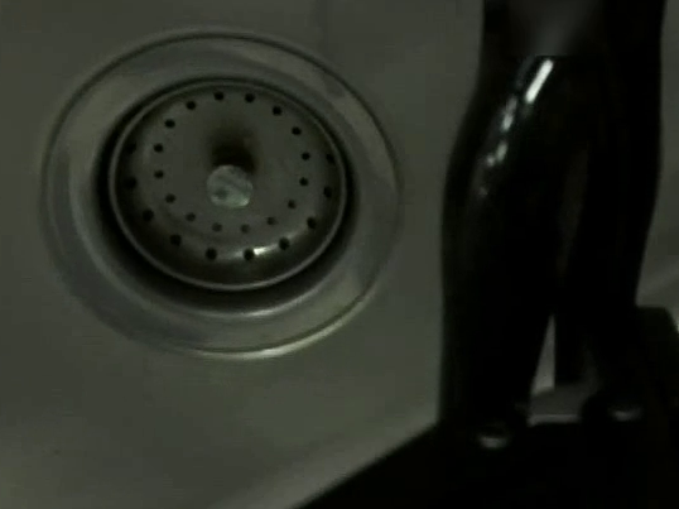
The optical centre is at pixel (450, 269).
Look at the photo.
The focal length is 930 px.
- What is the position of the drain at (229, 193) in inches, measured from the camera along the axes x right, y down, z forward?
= [-3.0, -1.0, 12.5]
